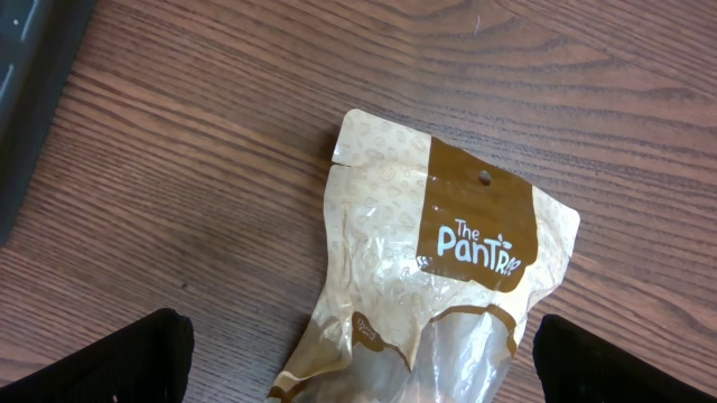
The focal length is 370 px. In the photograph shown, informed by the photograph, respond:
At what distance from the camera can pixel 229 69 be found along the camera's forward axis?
0.208 meters

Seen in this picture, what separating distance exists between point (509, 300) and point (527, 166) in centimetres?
8.2

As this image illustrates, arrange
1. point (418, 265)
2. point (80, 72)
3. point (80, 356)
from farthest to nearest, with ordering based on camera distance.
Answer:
point (80, 72) > point (418, 265) > point (80, 356)

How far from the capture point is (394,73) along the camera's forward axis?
0.212 m

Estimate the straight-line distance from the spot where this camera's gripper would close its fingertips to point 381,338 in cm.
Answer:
8.3

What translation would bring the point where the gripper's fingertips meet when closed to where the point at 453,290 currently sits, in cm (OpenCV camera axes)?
(4.2, 0.5, 6.4)

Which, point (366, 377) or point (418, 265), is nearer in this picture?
point (418, 265)

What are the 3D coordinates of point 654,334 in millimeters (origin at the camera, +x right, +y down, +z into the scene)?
(177, 79, 216)

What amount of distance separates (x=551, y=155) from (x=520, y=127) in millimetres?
25

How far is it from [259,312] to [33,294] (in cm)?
12.8

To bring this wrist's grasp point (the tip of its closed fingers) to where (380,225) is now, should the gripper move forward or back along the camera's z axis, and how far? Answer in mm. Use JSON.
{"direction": "forward", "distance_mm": 59}

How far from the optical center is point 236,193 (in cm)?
20.8

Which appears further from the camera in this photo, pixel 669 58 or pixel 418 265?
pixel 669 58

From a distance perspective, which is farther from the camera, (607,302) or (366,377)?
(607,302)

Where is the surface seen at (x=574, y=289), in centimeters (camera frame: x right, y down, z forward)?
(12.7, 5.2, 21.5)

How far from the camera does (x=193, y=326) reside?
206mm

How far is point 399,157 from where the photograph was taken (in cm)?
16.6

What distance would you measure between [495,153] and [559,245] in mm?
62

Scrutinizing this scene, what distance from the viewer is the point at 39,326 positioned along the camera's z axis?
203 mm

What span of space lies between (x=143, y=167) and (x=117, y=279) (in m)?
0.065

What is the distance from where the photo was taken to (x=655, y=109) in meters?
0.218

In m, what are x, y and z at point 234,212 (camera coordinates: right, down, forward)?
(-0.071, 0.005, 0.208)

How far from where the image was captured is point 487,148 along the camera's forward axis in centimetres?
21.4

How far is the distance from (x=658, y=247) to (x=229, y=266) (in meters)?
0.255

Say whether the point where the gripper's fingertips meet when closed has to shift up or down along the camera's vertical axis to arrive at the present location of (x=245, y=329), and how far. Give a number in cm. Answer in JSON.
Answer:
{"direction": "down", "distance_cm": 3.9}

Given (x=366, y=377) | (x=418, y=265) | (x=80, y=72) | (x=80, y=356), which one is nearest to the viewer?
(x=80, y=356)

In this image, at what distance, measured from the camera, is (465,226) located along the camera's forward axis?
163mm
